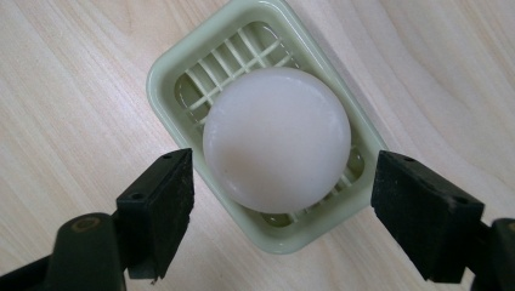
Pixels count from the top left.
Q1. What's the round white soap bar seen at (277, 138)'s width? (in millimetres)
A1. ~64 millimetres

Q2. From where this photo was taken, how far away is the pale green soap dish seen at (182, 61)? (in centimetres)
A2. ~13.3 centimetres

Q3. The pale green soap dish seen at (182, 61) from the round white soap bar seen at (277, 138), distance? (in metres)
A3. ~0.065 metres

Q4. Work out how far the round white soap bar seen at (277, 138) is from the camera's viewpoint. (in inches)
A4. ~4.4 inches

